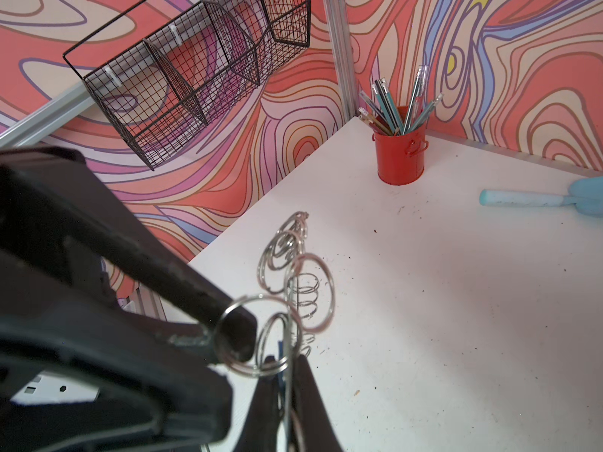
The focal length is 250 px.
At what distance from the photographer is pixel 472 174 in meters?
0.519

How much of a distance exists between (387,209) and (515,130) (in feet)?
0.908

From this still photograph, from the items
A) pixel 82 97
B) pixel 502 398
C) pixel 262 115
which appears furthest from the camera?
pixel 262 115

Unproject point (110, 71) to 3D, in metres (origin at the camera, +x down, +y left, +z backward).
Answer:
(-0.239, 0.314, -0.388)

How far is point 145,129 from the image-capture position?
1.563 ft

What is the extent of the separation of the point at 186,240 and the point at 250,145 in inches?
11.24

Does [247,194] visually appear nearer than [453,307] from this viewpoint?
No

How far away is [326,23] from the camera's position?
2.080 feet

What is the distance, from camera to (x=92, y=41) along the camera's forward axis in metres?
0.377

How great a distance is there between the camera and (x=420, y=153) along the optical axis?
513mm

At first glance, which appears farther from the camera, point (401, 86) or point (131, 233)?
point (401, 86)

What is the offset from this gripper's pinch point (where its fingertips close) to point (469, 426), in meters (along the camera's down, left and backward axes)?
(0.167, -0.202, -0.217)

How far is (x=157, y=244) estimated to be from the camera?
0.071m

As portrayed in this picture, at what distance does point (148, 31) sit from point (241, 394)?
23.33 inches

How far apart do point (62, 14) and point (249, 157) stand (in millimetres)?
401

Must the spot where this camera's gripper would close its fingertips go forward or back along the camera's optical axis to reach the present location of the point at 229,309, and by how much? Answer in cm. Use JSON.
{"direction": "back", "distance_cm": 2.6}

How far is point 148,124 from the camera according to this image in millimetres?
478

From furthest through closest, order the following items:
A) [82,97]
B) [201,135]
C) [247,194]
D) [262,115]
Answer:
[247,194], [262,115], [201,135], [82,97]

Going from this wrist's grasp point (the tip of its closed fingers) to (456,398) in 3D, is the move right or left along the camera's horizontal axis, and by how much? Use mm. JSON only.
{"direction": "right", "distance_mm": 197}

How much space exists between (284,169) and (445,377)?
578 millimetres

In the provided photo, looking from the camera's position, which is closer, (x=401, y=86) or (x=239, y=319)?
(x=239, y=319)

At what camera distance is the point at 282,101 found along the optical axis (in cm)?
64.9

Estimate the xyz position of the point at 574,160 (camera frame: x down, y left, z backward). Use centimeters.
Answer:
(-10.8, -47.2, -48.6)

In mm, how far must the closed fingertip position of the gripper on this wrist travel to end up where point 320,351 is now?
340

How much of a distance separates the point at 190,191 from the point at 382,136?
44.4 centimetres

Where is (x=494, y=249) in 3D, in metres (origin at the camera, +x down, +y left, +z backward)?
(0.034, -0.298, -0.423)

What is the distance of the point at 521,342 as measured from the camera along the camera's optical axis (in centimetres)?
34.4
